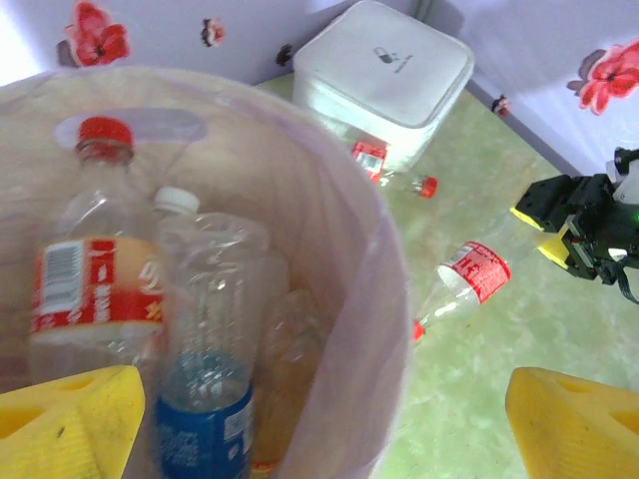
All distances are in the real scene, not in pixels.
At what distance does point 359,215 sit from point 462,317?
362 millimetres

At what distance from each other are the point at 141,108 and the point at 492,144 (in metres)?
0.608

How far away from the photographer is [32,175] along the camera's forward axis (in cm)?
20.8

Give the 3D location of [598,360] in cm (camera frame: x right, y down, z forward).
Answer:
(35.8, 15.6, 49.8)

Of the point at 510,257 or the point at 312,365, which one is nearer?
the point at 312,365

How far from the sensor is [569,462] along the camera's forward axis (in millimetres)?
69

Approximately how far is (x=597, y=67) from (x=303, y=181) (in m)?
0.610

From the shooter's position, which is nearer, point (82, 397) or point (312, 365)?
point (82, 397)

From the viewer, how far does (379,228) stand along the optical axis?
0.189 m

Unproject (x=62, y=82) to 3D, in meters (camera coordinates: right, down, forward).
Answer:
(-0.139, -0.085, 0.209)

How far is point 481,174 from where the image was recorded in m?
0.634

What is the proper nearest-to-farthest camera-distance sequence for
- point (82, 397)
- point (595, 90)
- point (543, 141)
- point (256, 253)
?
point (82, 397)
point (256, 253)
point (595, 90)
point (543, 141)

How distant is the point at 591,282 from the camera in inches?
21.94

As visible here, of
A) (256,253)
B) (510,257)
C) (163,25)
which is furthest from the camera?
(163,25)

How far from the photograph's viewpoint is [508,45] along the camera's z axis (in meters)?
0.692

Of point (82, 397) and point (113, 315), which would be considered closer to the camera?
point (82, 397)

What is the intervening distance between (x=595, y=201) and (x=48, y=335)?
0.439 meters

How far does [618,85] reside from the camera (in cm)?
58.8

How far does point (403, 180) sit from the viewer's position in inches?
21.84

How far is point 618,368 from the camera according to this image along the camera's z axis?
49.6 centimetres

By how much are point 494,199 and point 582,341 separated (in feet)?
0.764

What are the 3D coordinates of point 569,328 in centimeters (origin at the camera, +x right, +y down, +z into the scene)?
(33.1, 11.9, 51.5)

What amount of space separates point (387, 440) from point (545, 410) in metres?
0.080
